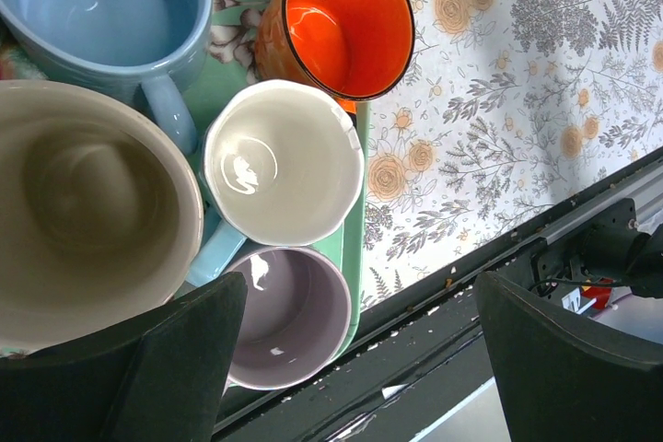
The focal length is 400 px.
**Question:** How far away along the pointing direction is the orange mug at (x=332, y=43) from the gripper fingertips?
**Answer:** Around 9 in forward.

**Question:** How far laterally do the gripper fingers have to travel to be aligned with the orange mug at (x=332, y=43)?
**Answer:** Close to 1 in left.

